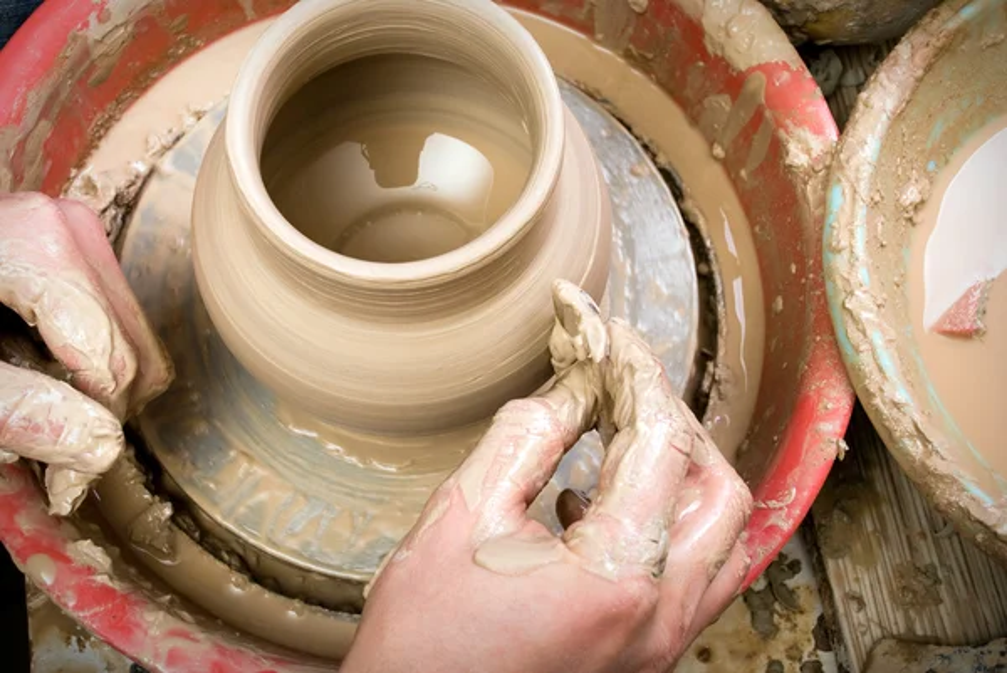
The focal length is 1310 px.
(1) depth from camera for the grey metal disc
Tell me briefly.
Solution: Looks like 65.5 cm.
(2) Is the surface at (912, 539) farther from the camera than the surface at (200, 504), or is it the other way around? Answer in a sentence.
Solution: The surface at (912, 539) is farther.
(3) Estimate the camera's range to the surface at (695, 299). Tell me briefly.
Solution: Maybe 70.5 cm.
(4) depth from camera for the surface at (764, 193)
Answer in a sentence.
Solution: The camera is 69.8 cm from the surface at (764, 193).
